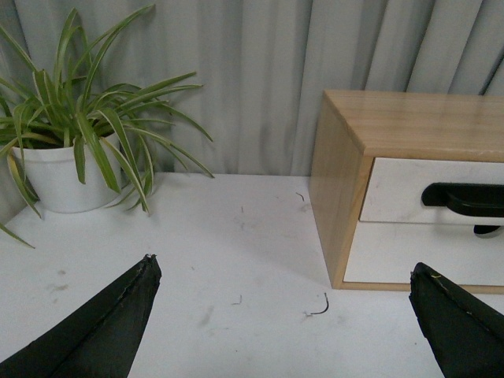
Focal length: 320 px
Query: Would a move to the left bring the gripper in line with the handle? True or false?
Result: False.
Query: Would the hand remain short of the handle following a 44 cm forward move along its axis? True or false?
Result: False.
